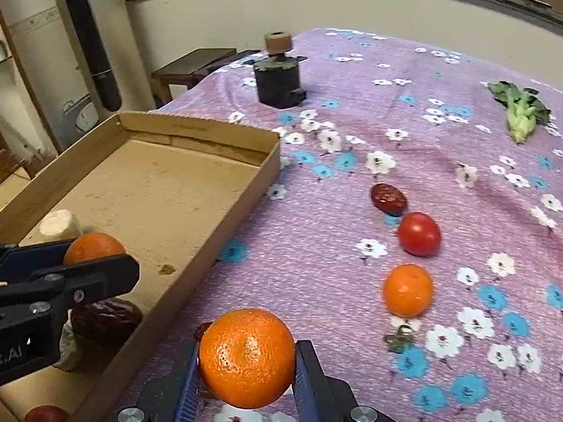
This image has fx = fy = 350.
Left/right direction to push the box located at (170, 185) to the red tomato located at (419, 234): right.
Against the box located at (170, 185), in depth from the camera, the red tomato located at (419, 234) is closer.
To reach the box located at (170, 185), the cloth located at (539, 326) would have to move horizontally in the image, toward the left.
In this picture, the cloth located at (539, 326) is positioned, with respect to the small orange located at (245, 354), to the right.
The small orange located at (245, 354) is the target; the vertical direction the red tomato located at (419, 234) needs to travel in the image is down.
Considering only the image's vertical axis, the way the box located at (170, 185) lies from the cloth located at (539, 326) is up.
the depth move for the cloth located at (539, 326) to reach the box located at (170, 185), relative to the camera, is farther
